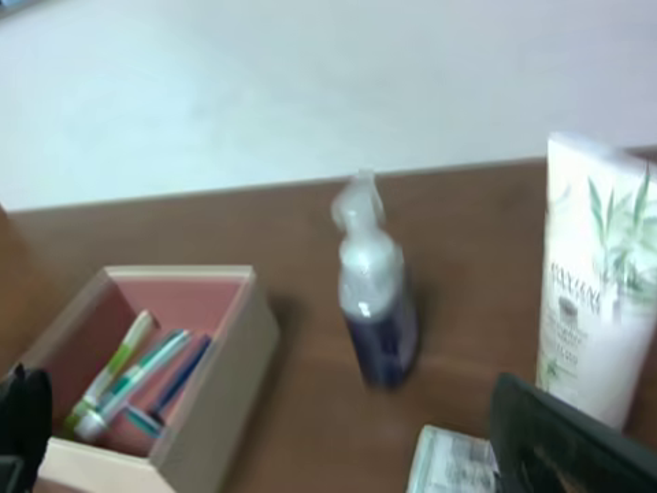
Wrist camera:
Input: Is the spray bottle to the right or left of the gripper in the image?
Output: right
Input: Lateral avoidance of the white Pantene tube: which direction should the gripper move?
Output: left
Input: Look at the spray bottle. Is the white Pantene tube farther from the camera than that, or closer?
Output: closer
